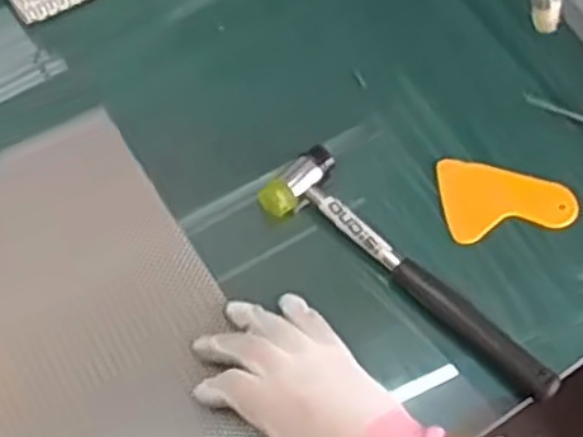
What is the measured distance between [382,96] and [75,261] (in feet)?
1.387

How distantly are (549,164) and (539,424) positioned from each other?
536 millimetres

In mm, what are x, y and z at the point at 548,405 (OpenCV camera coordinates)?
(375, 274, 1215)

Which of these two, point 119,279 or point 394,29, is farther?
point 394,29

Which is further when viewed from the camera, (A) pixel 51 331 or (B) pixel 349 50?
(B) pixel 349 50

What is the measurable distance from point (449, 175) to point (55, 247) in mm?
355

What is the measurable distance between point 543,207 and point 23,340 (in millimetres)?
458

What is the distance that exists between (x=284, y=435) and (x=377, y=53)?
0.558m

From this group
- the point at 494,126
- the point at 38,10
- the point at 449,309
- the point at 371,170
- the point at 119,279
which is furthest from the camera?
the point at 371,170

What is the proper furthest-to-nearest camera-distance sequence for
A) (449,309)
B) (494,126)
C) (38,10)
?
(494,126) > (38,10) > (449,309)

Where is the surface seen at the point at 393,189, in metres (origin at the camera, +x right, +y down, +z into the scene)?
(0.144, -0.041, 1.179)

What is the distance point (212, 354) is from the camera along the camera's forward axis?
546mm

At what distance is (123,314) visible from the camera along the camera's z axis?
0.774 m

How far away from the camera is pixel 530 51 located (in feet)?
2.590

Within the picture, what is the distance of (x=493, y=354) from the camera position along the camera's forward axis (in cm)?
56.1

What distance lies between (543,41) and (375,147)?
42.8 cm

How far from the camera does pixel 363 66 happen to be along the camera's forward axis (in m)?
0.975

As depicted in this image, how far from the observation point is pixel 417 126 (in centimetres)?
97.8

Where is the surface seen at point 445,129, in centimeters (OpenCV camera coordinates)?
(17.5, -10.1, 94.9)

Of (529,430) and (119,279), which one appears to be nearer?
(119,279)

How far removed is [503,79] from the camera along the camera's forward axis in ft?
2.757

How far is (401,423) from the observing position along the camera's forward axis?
518 mm

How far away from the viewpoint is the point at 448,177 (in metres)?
0.638
